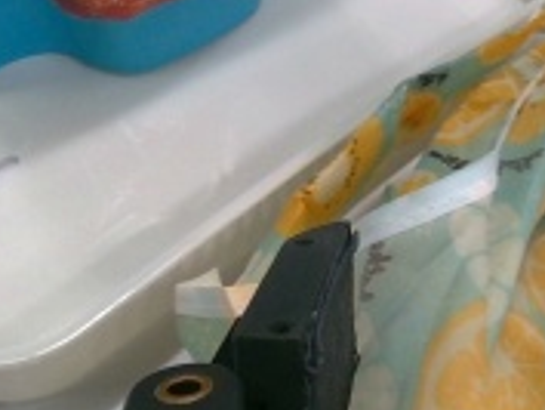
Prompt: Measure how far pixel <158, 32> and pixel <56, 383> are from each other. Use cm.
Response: About 12.6 centimetres, straight-line.

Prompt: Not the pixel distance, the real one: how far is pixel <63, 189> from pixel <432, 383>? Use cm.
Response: I get 14.6 centimetres.

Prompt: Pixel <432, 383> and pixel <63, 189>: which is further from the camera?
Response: Pixel <63, 189> is the farther one.

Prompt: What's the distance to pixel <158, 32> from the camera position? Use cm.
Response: Depth: 25.0 centimetres.

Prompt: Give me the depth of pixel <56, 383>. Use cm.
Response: About 18.0 centimetres.

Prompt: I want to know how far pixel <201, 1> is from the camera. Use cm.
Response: 25.4 centimetres from the camera.

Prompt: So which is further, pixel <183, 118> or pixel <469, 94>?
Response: Pixel <183, 118> lies farther out.

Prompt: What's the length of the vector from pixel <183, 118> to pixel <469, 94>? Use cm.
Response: It comes to 10.1 centimetres.

